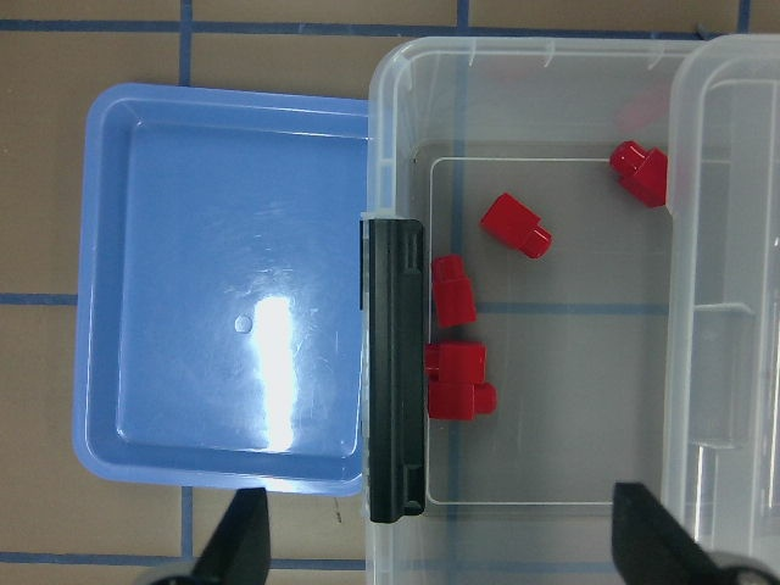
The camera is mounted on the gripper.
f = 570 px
| the red block at (510, 222) vertical offset from gripper line, end-effector frame | 8.2 cm up |
| the blue tray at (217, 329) distance (gripper tips) | 38.0 cm |
| the red block at (510, 222) horizontal side vs hand | right |
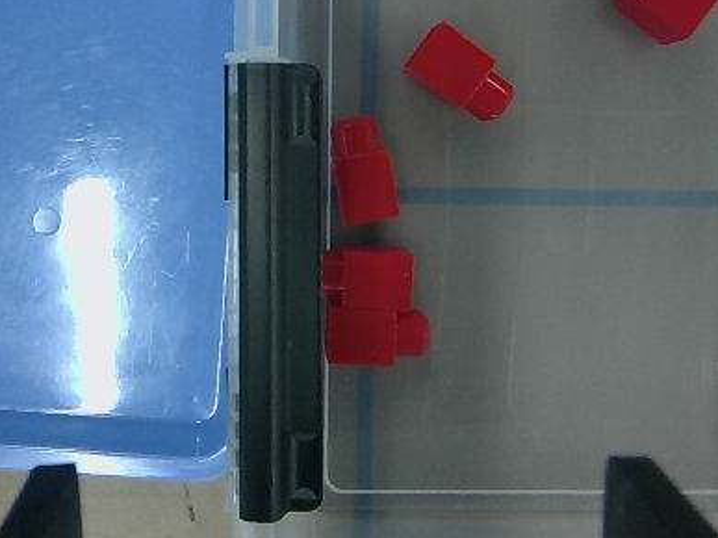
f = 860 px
| the blue tray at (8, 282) distance (gripper tips) | 38.2 cm |
